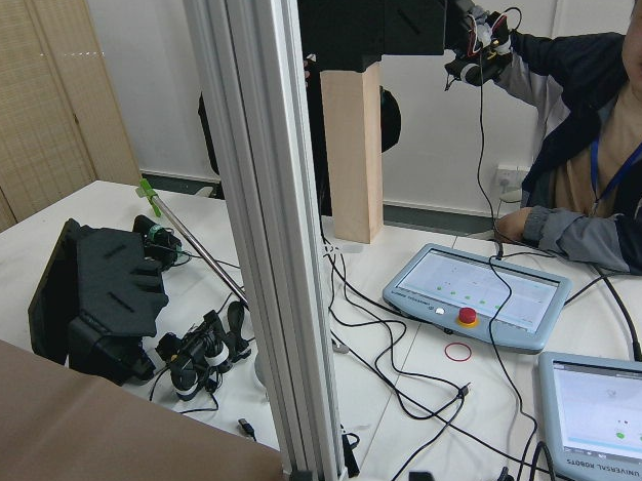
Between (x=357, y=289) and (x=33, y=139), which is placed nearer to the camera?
(x=357, y=289)

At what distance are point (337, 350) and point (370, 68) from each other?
0.537 metres

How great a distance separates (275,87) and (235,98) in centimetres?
3.0

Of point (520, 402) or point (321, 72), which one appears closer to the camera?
point (520, 402)

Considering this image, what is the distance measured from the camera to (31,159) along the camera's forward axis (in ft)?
6.396

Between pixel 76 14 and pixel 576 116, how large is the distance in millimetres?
2022

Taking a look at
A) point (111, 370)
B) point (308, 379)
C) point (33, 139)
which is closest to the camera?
point (308, 379)

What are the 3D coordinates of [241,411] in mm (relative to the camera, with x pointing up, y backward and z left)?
(-269, -747, 125)

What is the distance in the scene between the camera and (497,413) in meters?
0.704

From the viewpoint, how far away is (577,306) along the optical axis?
87.4 centimetres

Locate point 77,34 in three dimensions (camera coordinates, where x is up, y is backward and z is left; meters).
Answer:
(0.899, -2.054, 1.061)

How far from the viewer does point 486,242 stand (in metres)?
1.054

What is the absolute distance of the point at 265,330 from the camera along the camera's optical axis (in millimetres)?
407

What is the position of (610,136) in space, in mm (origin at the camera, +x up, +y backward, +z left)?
(218, -996, -610)

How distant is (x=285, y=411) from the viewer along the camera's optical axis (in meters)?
0.460

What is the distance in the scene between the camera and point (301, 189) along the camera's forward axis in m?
0.316

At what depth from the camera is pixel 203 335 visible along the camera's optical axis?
2.402 feet

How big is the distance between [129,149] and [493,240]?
2.023m

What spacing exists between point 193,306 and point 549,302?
26.94 inches

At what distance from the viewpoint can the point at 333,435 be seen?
462 mm

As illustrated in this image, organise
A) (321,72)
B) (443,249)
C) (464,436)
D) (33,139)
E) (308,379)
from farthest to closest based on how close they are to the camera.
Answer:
1. (33,139)
2. (443,249)
3. (321,72)
4. (464,436)
5. (308,379)

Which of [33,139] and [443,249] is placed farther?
[33,139]

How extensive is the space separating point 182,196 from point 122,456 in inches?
36.89
